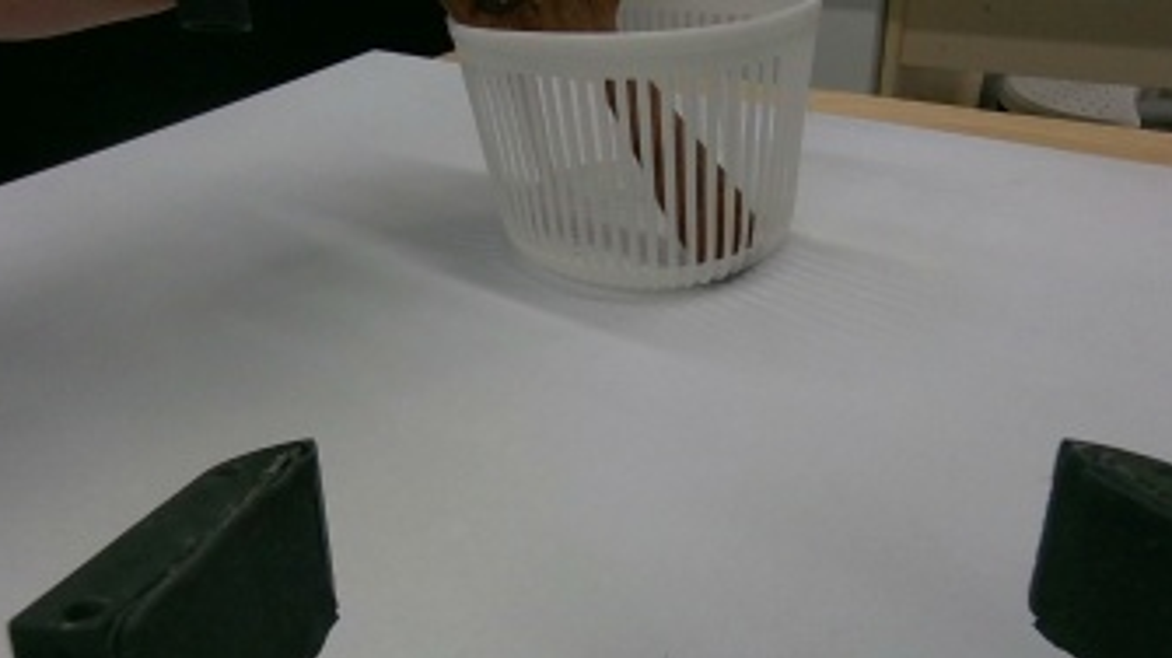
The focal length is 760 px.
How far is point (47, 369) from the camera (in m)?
0.305
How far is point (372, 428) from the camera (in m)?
0.255
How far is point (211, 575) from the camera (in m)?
0.070
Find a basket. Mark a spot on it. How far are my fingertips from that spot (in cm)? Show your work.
Where the fingertips would meet: pixel (670, 463), depth: about 11.2 cm
Basket: pixel (641, 117), depth: about 25.0 cm
Forward = object depth - fingertip depth = 25.0 - 11.2 = 13.8 cm
Right of the fingertips: about 0.1 cm
Down from the fingertips: about -10.6 cm
Straight-line distance = sqrt(forward^2 + right^2 + down^2) = sqrt(13.8^2 + 0.1^2 + (-10.6)^2) = 17.4 cm
